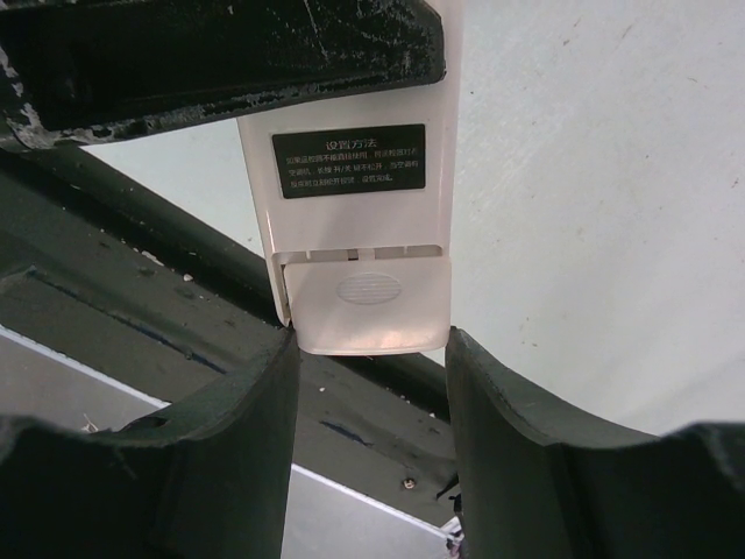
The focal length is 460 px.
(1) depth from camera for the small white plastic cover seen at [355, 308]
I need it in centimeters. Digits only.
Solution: 13.5
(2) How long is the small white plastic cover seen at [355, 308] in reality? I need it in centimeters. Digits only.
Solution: 4.7
